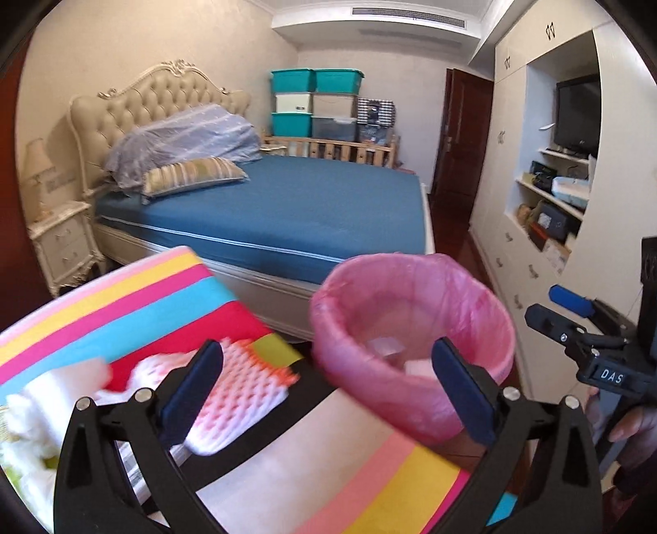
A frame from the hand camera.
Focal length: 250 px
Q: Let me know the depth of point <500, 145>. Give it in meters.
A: 1.705
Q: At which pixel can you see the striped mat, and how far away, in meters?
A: <123, 304>, 0.244 m
